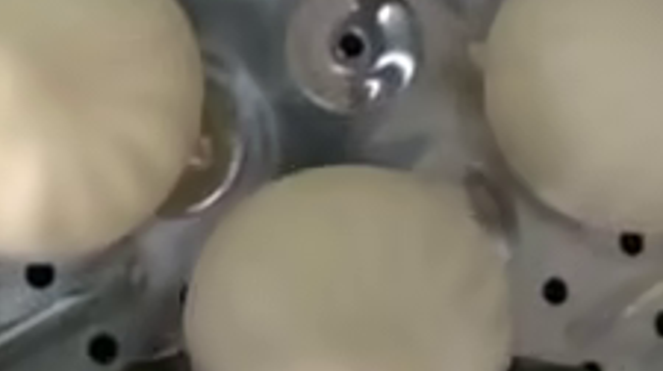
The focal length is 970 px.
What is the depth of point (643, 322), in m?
0.25
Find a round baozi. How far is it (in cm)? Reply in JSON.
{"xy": [349, 319], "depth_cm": 22.3}
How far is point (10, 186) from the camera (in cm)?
19.3
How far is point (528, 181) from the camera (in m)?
0.23
